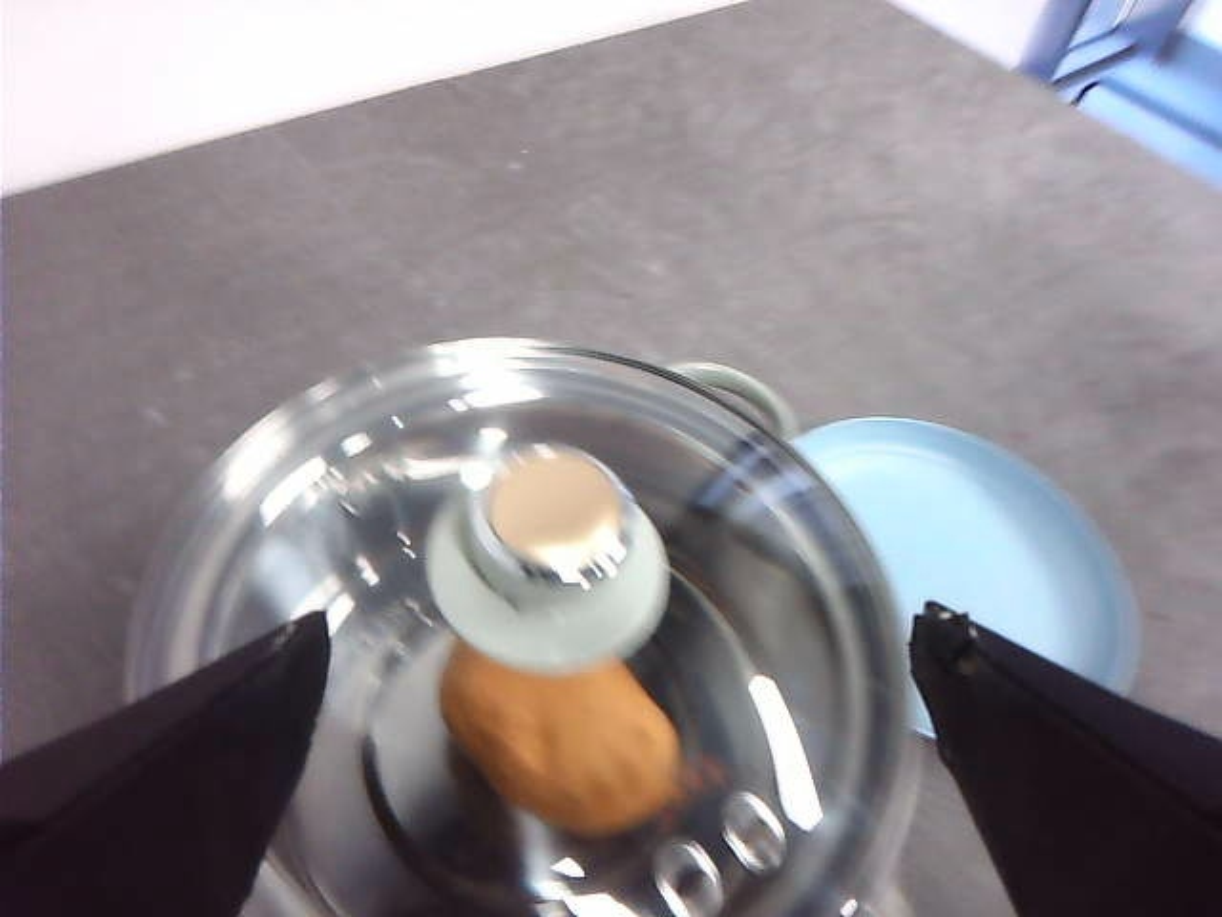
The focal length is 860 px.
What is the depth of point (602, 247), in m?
0.63
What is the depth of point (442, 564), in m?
0.26
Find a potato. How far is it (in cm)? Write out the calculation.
Pixel: (558, 742)
Edge pixels: (450, 731), (681, 758)
Apparent span = √((681 − 450)² + (758 − 731)²) = 233 px
Physical span ≈ 8.5 cm
Distance = focal length × physical span / apparent span = 860 × 8.5 / 233 = 31.4 cm
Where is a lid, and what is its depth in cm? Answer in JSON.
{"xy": [346, 497], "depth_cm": 32.5}
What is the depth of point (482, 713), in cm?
30.6
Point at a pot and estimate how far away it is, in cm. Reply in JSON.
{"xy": [518, 652], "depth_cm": 24.5}
